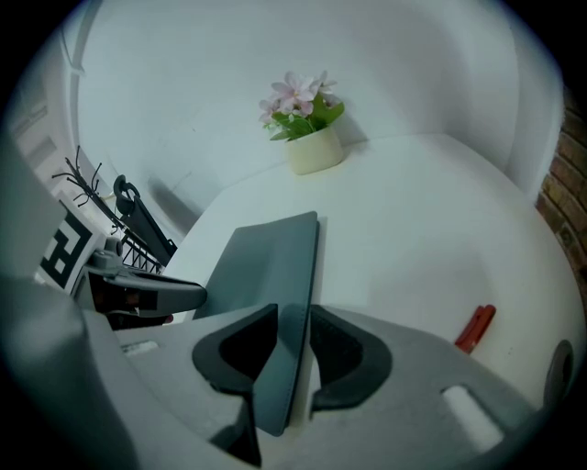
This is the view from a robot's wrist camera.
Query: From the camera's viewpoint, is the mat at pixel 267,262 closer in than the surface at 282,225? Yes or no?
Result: yes
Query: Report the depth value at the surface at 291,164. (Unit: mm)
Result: 303
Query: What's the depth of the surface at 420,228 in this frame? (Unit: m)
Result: 0.116
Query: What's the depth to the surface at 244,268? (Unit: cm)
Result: 16.1
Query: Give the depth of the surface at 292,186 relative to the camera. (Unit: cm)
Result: 28.3
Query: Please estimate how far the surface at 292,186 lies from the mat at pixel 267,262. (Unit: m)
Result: 0.189
